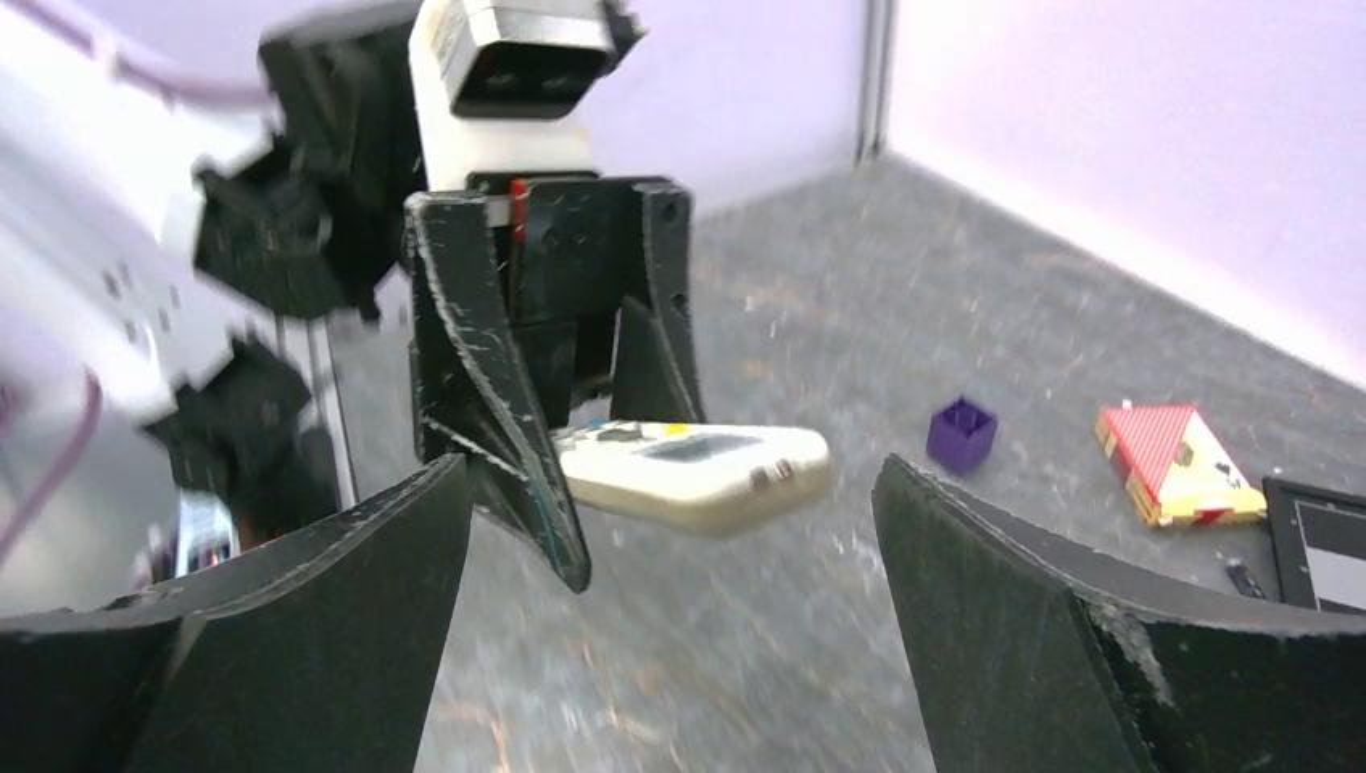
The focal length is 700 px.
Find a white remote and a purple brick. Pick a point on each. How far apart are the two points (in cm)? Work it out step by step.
White remote: pixel (704, 479), depth ~ 16.2 cm
Purple brick: pixel (960, 442), depth ~ 46.9 cm
Offset in the image plane ~ 18.5 cm
Depth offset = 46.9 - 16.2 = 30.7 cm
Total distance = sqrt(offset in the image plane**2 + depth offset**2) = sqrt(18.5**2 + 30.7**2) = 35.8 cm
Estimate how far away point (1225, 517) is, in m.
0.43
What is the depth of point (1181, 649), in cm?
5.9
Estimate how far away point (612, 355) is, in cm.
28.1
